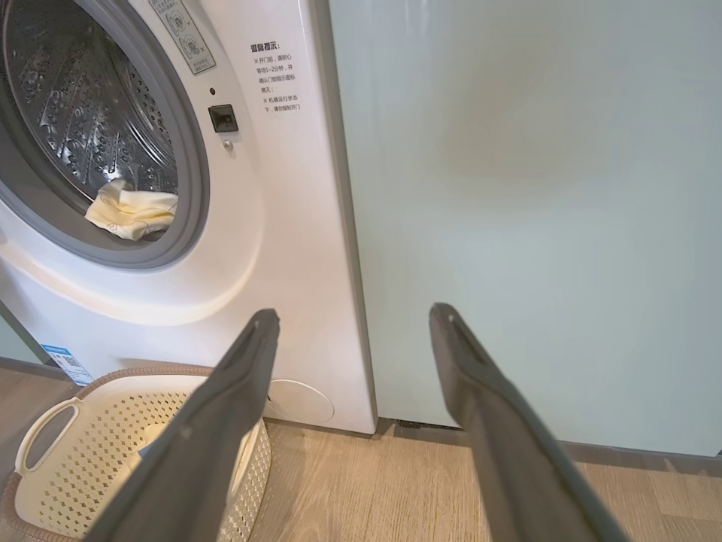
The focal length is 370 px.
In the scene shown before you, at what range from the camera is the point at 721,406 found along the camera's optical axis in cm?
37.0

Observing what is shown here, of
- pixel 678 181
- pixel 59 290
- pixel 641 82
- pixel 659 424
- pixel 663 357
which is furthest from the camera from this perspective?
pixel 59 290

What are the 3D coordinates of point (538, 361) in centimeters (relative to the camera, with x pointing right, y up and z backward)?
(18.5, -9.5, -38.3)

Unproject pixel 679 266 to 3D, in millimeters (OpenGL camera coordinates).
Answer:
(256, 3, -291)

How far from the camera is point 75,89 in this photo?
0.537 m

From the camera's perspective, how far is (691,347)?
13.17 inches

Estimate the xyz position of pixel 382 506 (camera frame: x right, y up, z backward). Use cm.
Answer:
(2.9, -31.6, -48.8)

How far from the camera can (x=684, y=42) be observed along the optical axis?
8.14 inches

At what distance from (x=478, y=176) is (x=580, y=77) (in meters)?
0.088

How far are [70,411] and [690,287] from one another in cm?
73.0

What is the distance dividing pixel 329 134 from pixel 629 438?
19.00 inches

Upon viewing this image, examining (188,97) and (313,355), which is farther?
(313,355)

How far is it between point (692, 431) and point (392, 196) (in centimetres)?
43.7

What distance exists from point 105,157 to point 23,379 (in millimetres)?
564

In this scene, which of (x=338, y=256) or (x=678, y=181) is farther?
(x=338, y=256)

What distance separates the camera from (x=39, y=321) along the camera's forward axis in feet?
1.853

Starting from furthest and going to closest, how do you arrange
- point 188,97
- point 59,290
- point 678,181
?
point 59,290 → point 188,97 → point 678,181

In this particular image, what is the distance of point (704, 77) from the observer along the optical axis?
0.704 feet

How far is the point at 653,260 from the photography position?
0.291 m

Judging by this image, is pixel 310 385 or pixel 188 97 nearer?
pixel 188 97

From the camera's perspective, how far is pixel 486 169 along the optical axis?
0.276 metres

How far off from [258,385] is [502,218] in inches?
10.37

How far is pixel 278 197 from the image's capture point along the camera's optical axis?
12.86 inches
